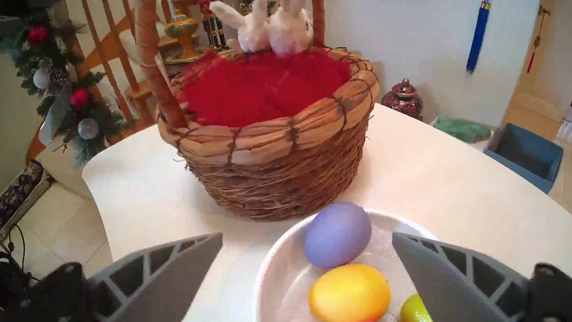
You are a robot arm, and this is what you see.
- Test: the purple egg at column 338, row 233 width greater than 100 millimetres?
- nope
